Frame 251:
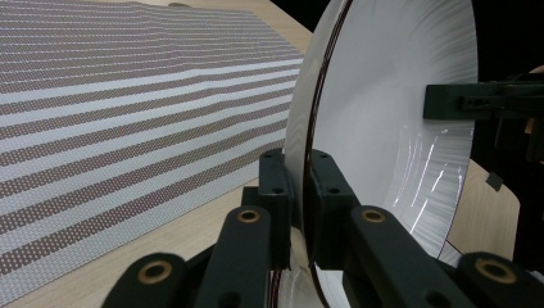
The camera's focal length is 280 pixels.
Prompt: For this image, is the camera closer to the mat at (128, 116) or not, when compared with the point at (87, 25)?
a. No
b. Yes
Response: b

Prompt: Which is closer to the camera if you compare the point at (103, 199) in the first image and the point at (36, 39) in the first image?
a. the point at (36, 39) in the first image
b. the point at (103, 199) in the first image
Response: b

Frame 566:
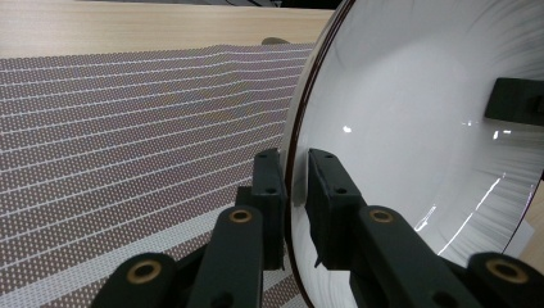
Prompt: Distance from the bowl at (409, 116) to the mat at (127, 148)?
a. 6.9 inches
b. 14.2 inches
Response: a

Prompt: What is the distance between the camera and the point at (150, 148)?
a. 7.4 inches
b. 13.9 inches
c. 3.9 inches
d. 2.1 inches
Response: a

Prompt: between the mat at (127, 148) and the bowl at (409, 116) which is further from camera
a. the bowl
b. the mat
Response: b

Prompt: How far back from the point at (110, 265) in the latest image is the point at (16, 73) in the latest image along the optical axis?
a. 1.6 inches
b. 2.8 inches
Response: a

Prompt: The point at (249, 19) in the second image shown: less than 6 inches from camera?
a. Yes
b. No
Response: b

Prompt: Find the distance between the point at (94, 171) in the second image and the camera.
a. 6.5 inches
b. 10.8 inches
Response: a

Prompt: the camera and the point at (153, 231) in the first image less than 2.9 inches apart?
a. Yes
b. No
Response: b

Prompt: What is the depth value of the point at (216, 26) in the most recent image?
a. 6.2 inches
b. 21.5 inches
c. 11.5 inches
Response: c

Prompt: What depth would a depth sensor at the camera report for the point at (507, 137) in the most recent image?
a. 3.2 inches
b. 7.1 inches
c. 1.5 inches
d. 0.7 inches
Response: b

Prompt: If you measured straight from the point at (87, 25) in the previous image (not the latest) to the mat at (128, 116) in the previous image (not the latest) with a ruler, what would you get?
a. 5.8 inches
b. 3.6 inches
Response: a

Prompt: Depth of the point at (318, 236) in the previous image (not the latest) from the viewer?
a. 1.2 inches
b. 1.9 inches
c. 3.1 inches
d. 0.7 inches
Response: c

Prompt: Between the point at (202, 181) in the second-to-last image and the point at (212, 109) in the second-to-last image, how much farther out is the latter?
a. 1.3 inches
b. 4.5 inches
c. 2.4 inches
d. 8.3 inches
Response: c

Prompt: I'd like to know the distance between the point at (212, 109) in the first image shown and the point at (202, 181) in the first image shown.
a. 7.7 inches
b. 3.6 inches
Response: b

